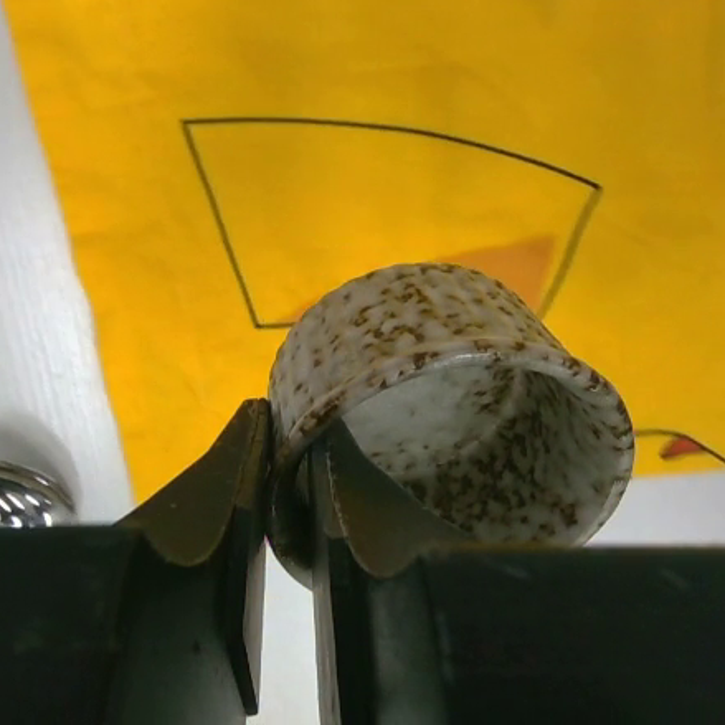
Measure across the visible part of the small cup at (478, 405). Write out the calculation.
Actual size ≈ 6.2 cm
Endpoints: (276, 436), (612, 386)
Size in the image = √((612 − 276)² + (436 − 386)²) = 340 px
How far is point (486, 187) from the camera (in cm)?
26.3
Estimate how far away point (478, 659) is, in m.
0.031
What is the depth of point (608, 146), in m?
0.256
